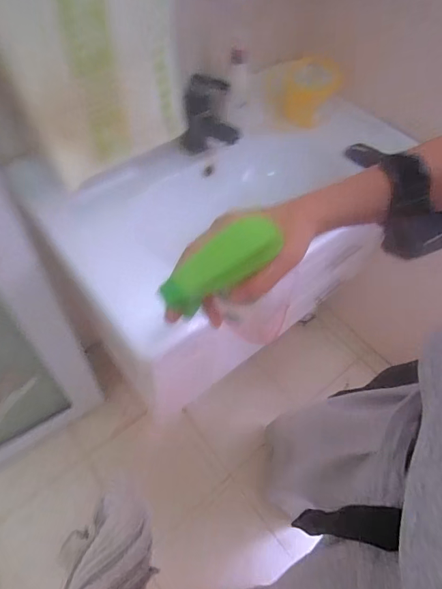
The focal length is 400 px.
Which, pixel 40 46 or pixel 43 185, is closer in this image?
pixel 40 46

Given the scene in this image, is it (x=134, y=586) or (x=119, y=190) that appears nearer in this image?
(x=134, y=586)

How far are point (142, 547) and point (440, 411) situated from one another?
0.309 meters

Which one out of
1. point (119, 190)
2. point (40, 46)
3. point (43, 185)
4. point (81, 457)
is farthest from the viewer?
point (81, 457)

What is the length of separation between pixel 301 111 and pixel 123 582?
3.180 ft

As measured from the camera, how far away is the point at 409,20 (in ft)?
2.582

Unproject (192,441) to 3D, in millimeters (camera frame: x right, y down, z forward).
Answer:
(-85, 431, 1213)

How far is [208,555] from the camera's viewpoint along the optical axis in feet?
3.502

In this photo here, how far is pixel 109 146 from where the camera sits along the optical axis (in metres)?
0.744

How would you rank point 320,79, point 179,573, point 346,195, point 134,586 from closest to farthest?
1. point 346,195
2. point 134,586
3. point 320,79
4. point 179,573

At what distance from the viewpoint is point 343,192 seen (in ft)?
1.095

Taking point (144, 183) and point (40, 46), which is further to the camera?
point (144, 183)

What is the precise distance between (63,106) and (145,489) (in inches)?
38.58

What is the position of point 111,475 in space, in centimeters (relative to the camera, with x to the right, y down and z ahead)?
(-30.0, 49.1, 112.3)

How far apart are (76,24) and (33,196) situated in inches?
11.33

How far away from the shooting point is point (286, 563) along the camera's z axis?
3.535ft

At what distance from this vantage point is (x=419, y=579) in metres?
0.219

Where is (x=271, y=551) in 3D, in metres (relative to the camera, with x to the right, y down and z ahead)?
(0.132, 0.671, 1.095)

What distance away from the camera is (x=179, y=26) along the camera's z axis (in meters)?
0.695

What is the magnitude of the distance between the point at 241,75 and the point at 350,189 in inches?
25.99

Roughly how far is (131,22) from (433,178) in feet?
1.831

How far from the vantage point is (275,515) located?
1.148m

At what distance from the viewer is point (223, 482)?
117.9 cm
